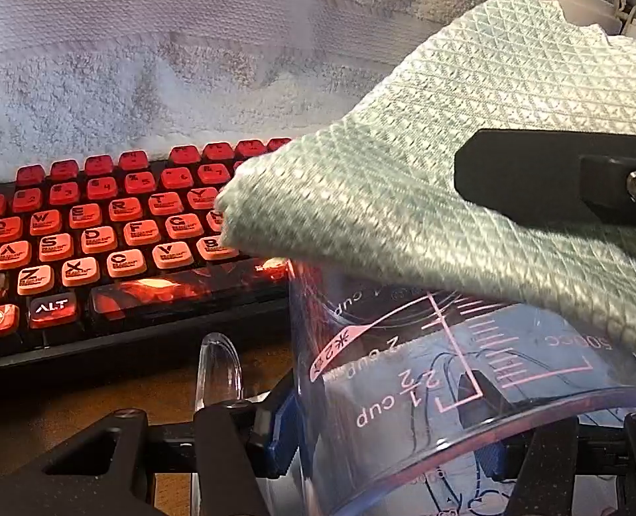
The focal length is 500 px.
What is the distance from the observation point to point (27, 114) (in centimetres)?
21.4

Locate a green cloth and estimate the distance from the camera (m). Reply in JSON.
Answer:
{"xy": [469, 246], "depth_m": 0.087}

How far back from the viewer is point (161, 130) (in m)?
0.244

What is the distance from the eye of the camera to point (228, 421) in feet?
0.316

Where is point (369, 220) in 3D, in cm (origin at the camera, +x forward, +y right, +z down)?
(9.1, 0.9, -0.7)

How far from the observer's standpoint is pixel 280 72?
28.4 centimetres

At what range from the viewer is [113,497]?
6.5 centimetres

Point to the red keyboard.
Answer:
(93, 244)

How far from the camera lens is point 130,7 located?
21.7cm

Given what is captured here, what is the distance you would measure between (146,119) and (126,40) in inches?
1.77

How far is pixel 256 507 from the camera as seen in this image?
0.216ft

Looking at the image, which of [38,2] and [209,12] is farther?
[209,12]

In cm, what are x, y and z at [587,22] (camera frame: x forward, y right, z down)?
(28.5, 18.6, -17.1)

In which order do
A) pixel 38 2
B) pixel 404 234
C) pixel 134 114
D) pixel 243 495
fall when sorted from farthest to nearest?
pixel 134 114, pixel 38 2, pixel 404 234, pixel 243 495

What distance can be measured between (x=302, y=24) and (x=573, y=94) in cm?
23.1

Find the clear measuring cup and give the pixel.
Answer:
(458, 390)

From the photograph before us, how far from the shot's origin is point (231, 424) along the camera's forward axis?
96mm

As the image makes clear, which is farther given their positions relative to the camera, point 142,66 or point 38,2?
point 142,66

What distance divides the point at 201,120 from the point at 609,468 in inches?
9.51
